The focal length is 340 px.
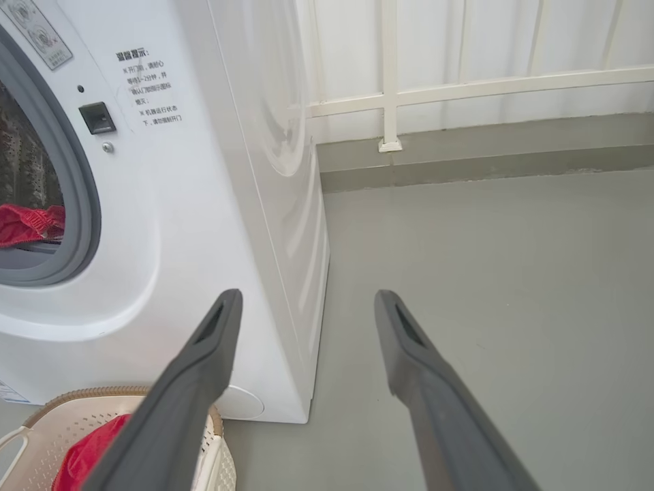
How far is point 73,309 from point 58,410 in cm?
16.1

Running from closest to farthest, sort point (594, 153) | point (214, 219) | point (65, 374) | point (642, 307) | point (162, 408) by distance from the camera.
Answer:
point (162, 408), point (214, 219), point (65, 374), point (642, 307), point (594, 153)

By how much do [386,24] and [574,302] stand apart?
0.779 metres

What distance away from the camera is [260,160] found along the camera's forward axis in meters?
0.307

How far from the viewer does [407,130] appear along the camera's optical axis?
1.164 meters

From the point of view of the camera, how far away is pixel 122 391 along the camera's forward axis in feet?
1.398

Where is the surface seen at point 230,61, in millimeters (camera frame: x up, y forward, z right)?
(141, 248, -74)

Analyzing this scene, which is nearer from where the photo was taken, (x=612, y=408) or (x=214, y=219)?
(x=214, y=219)

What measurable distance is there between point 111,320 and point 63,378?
0.665ft

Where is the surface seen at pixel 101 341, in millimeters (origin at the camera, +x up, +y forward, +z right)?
(-120, 390, -282)

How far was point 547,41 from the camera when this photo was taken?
0.943 m

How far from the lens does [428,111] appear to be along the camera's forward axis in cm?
112.0

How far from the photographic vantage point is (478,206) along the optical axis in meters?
0.885

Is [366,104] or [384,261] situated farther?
[366,104]

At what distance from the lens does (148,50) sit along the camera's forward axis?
193mm

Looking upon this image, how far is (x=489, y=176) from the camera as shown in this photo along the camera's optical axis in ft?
3.229

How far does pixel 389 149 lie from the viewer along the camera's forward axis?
106.8 centimetres

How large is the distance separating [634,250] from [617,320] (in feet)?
0.684

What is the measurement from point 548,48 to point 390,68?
17.32 inches

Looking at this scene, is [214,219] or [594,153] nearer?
[214,219]

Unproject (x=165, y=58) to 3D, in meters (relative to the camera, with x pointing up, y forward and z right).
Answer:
(0.115, 0.195, -0.100)

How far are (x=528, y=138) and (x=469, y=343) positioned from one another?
0.740 metres

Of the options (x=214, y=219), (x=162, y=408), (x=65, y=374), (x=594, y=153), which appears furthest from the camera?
(x=594, y=153)
